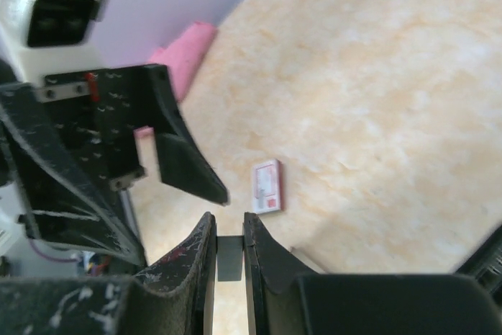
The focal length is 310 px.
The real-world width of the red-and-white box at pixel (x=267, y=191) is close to 4.0 cm.
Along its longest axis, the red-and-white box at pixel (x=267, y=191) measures 6.7 cm.
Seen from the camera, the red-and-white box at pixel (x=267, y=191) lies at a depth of 38.7 cm.
